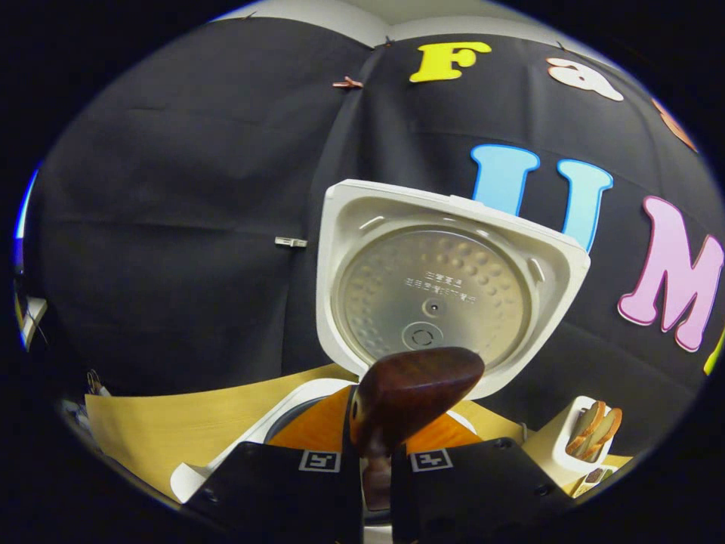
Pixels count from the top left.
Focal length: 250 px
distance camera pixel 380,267 Around 22.7 centimetres.
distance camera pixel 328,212 Around 21.1 centimetres.
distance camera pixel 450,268 Around 19.8 centimetres.
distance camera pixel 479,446 Around 5.8 centimetres.
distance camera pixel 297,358 Around 85.0 centimetres.
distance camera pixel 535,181 Around 37.8 centimetres.
